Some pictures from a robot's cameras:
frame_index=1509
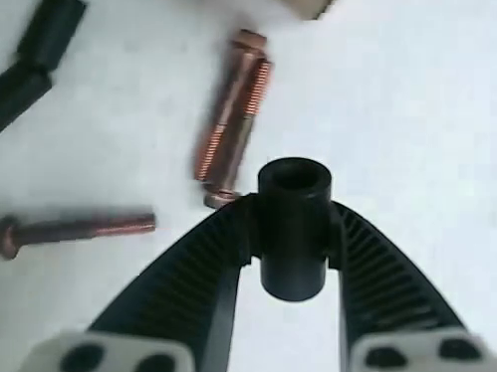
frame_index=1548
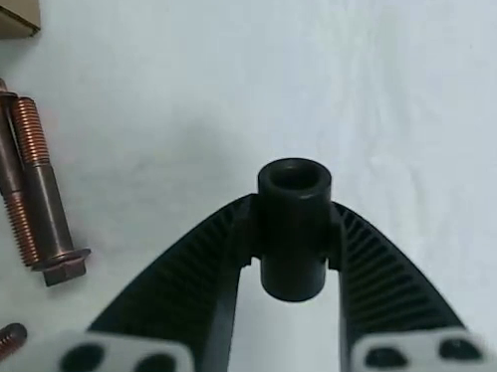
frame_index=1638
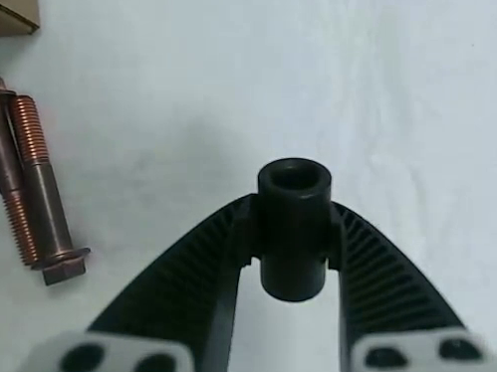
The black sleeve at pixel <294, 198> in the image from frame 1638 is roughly 2.4 centimeters across.
